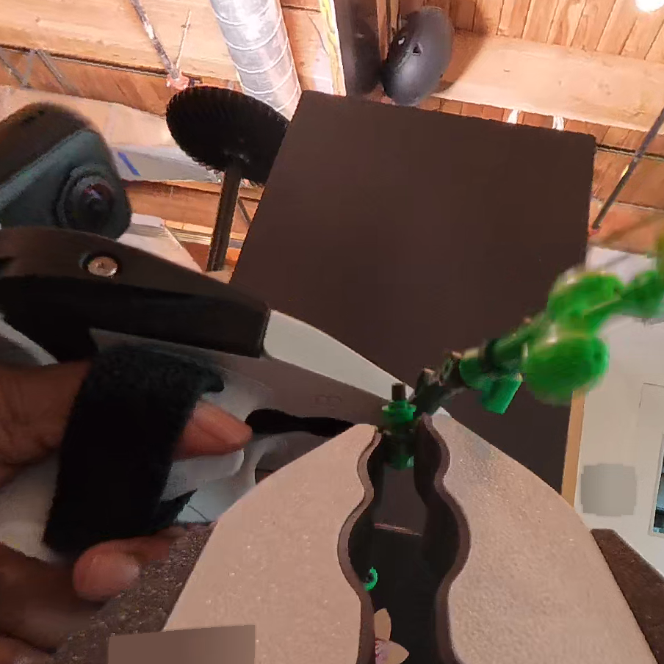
**Question:** Say which is nearer to the lens: point [70, 629] or the green lego stem at [569, 349].
**Answer:** the green lego stem at [569, 349]

**Question:** Estimate how far from the lens point [383, 269] is.
**Answer:** 20.3 in

**Question:** Where along the depth axis is point [374, 280], counting from the camera?
**Answer:** 20.1 in

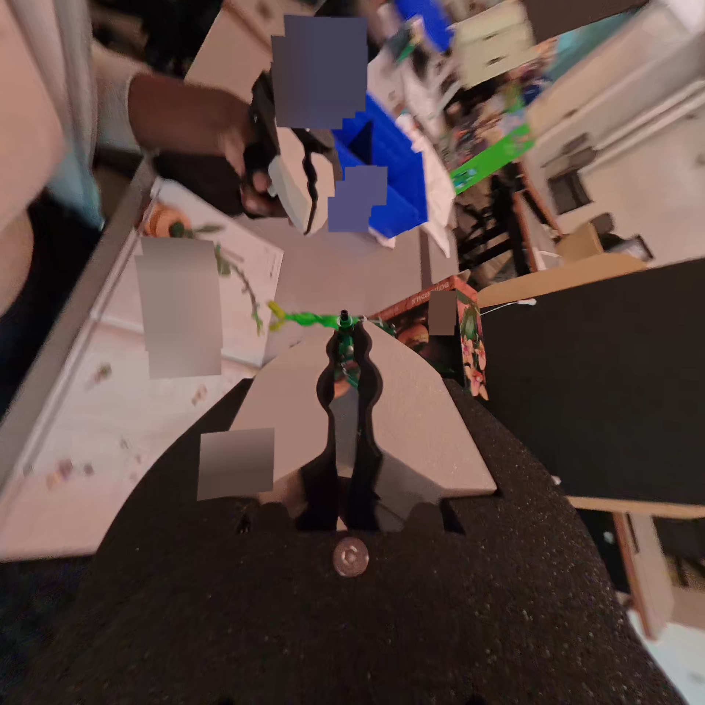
**Question:** Say which is nearer to the lens: the green lego stem at [345, 335] or the table at [335, 267].
**Answer:** the green lego stem

**Question:** Estimate how far from the lens point [544, 212] is.
**Answer:** 90.0 in

**Question:** Where along the depth axis is point [592, 383], counting from the camera?
**Answer:** 15.0 in

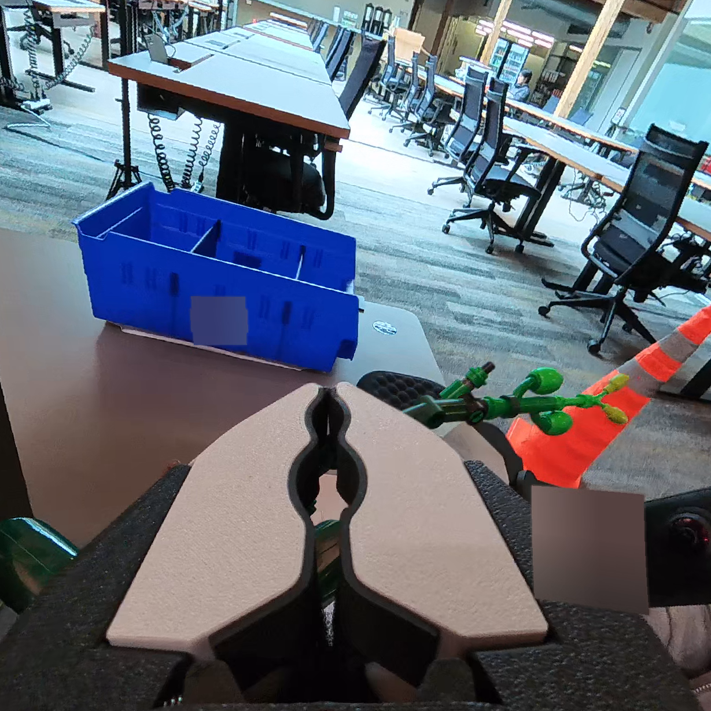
**Question:** Say which is nearer to the lens: point [430, 266] or point [666, 566].
**Answer:** point [666, 566]

**Question:** Estimate how far from the lens point [287, 166] is.
**Answer:** 85.0 in

**Question:** Where along the depth axis is point [415, 518], counting from the camera?
**Answer:** 3.1 in

